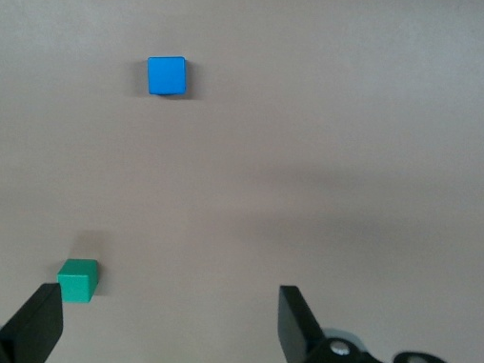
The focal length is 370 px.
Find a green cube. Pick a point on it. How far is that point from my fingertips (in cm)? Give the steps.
Where the fingertips would meet: pixel (174, 294), depth ≈ 16.4 cm
Green cube: pixel (78, 275), depth ≈ 56.7 cm
Ahead = object depth − fingertip depth = 56.7 − 16.4 = 40.3 cm
Right of the fingertips ≈ -17.4 cm
Down from the fingertips ≈ 11.8 cm
Distance = √(ahead² + right² + down²) = √(40.3² + (-17.4)² + 11.8²) = 45.5 cm
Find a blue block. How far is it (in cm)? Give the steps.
Pixel: (165, 69)
Edges: (167, 56), (167, 94)
Apparent size = 94 − 56 = 38 px
Real size ≈ 5.1 cm
Depth = focal length × real size ÷ apparent size = 370 × 5.1 ÷ 38 = 49.7 cm
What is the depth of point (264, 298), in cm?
63.2
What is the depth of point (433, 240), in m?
0.610
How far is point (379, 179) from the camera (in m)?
0.586
